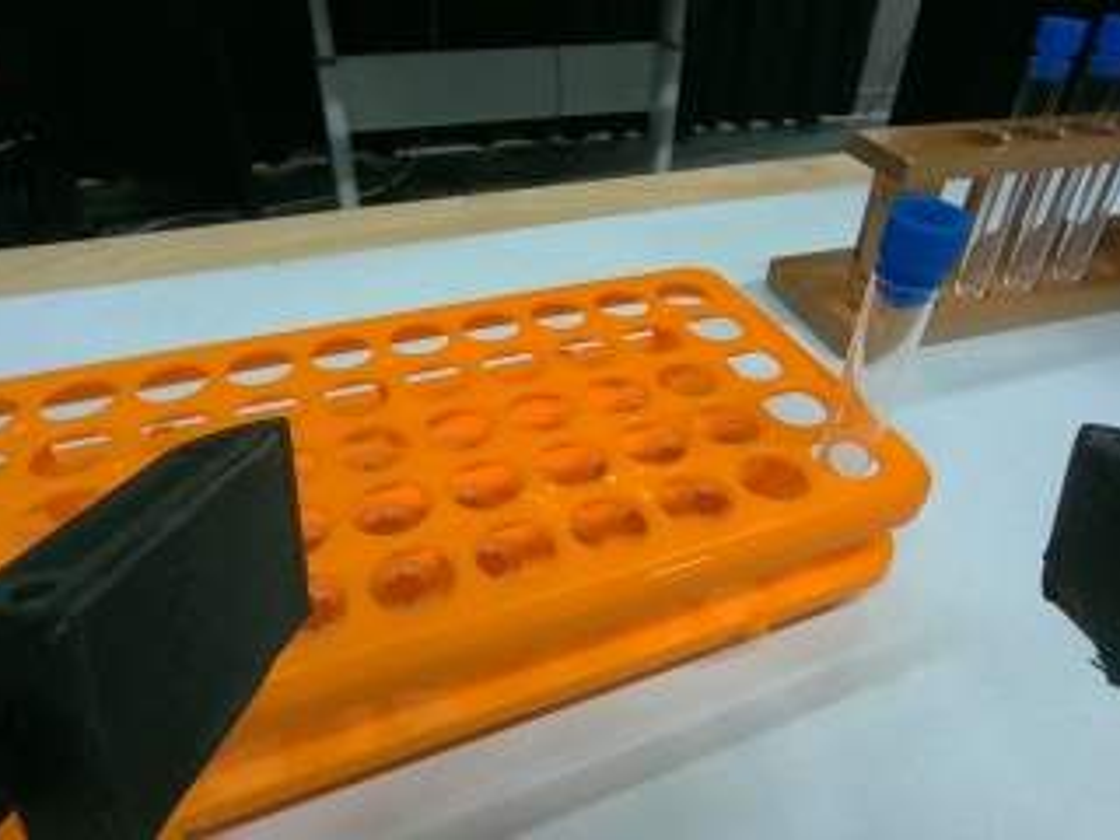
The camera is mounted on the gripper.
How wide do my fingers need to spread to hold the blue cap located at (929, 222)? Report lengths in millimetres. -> 14 mm.
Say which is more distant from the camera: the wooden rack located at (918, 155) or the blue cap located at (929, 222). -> The wooden rack.
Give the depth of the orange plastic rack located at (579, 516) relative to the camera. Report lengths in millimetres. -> 178 mm.
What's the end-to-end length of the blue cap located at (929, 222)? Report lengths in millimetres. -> 22 mm.
